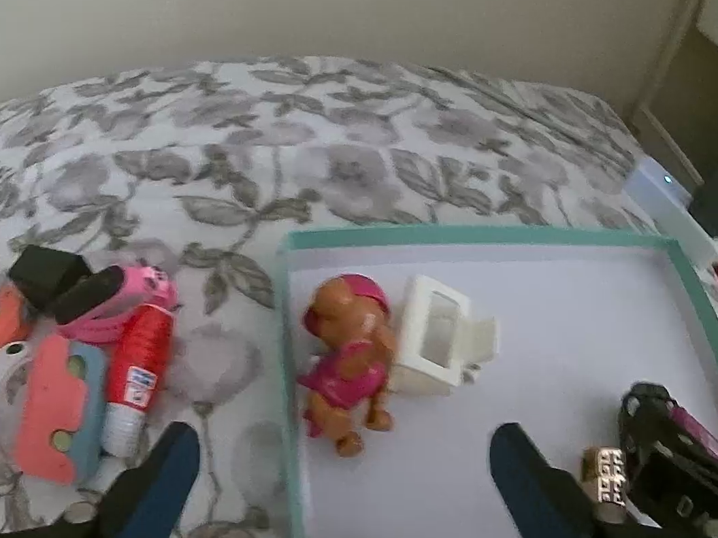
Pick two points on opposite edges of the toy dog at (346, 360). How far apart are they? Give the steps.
Physical size ≈ 7.9 cm
Edges: (342, 455), (350, 274)
Apparent size = √((350 - 342)² + (455 - 274)²) = 181 px
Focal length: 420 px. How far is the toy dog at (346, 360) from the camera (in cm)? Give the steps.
Distance = focal length · physical size / apparent size = 420 · 7.9 / 181 = 18.3 cm
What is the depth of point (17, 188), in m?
0.261
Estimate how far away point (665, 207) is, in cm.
27.7
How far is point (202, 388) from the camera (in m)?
0.196
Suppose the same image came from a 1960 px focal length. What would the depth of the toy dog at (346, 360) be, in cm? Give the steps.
Distance = focal length · physical size / apparent size = 1960 · 7.9 / 181 = 85.5 cm
